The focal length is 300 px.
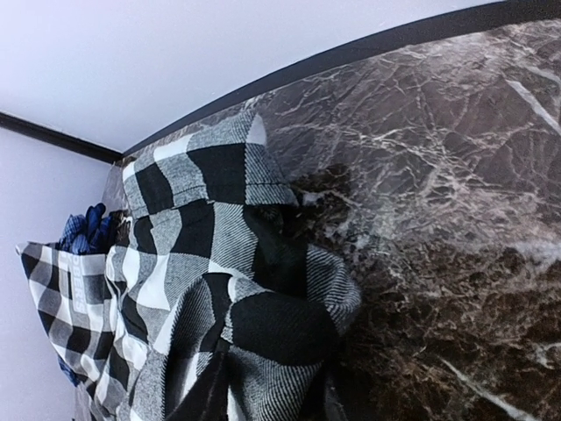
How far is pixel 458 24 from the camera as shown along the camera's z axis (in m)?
0.10

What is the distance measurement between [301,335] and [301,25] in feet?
0.54

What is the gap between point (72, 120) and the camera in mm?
438

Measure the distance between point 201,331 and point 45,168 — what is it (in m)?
0.66

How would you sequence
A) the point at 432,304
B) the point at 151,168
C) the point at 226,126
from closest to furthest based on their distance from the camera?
the point at 432,304 → the point at 226,126 → the point at 151,168

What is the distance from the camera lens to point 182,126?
0.27 meters

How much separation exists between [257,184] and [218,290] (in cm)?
4.5

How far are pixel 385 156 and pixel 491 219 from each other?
1.76 inches

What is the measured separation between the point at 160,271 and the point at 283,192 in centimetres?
11.4

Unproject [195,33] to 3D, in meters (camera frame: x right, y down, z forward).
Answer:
(-0.054, -0.122, 0.178)

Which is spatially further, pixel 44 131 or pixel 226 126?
pixel 44 131

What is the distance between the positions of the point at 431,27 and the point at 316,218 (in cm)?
10.7

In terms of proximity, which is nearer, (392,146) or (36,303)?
(392,146)

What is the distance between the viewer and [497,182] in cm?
6.9

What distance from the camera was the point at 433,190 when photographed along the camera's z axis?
0.279 feet

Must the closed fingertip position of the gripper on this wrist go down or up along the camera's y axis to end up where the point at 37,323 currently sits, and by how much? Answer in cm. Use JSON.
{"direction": "down", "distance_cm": 21.2}

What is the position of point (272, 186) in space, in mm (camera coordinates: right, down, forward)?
(0, -9, 116)

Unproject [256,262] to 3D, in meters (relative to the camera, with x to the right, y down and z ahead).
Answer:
(-0.006, 0.020, 0.117)

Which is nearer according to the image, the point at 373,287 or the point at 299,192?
the point at 373,287

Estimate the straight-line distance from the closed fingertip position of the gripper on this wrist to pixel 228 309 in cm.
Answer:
2.8

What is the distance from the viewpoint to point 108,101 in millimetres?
327

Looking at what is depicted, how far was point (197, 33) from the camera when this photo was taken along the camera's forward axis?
0.18m

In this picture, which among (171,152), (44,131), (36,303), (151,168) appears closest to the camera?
(171,152)

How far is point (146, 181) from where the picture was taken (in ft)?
0.59

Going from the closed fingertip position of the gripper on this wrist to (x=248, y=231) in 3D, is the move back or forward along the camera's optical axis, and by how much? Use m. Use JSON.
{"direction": "forward", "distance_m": 0.031}

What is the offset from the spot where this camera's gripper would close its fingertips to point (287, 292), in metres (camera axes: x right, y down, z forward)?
(0.005, -0.023, 0.009)

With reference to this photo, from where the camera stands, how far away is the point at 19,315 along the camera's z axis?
0.50 m
